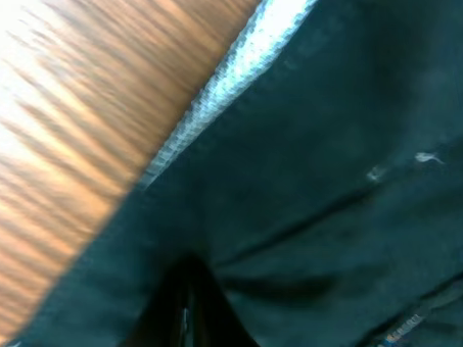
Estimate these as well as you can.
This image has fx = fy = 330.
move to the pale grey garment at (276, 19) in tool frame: right 19 millimeters / up 69 millimeters / forward 8 millimeters
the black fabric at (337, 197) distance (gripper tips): 51 millimeters
